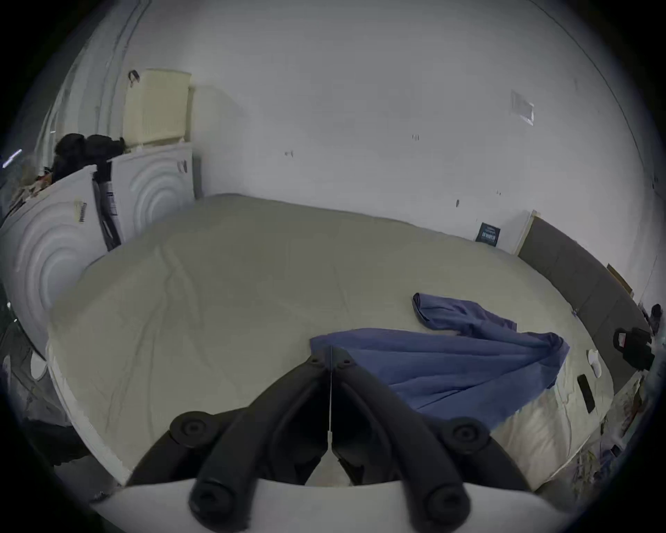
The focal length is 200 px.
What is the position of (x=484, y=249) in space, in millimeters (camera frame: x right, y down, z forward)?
(857, -102, 899)

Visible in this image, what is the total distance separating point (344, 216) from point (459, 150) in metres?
0.755

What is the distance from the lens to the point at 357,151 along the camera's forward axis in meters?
0.906

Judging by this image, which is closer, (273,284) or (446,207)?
(273,284)

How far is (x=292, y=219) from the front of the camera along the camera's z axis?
798mm

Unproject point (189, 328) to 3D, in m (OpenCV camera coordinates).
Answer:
(-0.266, 0.113, 0.290)

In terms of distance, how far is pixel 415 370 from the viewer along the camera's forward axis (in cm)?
27.5

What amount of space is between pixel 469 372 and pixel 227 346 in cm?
43.0

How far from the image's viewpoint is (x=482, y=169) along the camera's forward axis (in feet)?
2.721

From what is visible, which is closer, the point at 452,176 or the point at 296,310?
the point at 296,310

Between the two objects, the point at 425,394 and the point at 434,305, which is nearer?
the point at 425,394

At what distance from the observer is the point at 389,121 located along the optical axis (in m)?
0.796

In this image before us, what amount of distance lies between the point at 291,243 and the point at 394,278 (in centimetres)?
32.6

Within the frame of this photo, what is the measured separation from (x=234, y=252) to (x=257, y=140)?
0.801 m

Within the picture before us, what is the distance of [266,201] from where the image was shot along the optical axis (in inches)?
38.73

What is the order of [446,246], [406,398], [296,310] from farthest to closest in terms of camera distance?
[446,246] > [296,310] > [406,398]

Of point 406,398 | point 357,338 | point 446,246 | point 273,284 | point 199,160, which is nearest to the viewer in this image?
point 406,398

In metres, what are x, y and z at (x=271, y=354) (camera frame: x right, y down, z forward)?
(-0.100, 0.140, 0.288)

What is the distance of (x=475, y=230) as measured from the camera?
1024 millimetres

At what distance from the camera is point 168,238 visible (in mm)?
523

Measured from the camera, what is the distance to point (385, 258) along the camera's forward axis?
0.613m

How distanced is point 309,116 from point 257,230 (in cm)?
69.7

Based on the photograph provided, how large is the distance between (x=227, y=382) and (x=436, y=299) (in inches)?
18.00
